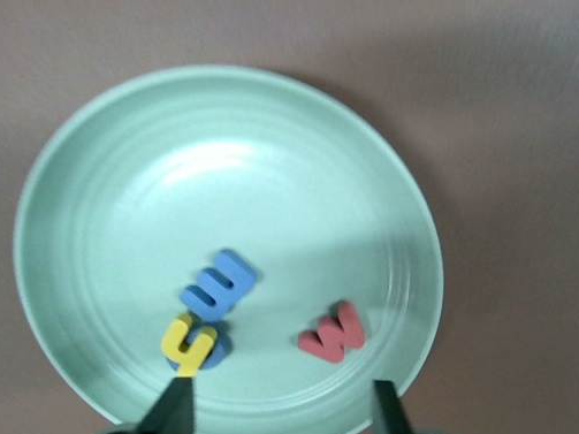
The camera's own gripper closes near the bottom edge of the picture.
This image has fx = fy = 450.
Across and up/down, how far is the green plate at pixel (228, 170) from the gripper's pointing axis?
left: 29 millimeters, up: 92 millimeters

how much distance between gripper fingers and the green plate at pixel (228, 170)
111 millimeters

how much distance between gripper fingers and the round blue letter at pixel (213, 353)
83 millimeters

